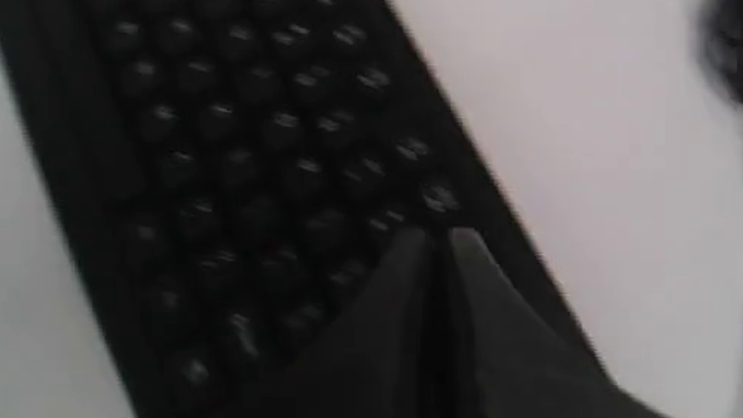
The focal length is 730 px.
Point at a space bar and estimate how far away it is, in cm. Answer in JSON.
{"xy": [76, 63], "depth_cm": 27.3}
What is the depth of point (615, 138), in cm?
27.0
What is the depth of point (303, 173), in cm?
24.8
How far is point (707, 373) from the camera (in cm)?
24.2
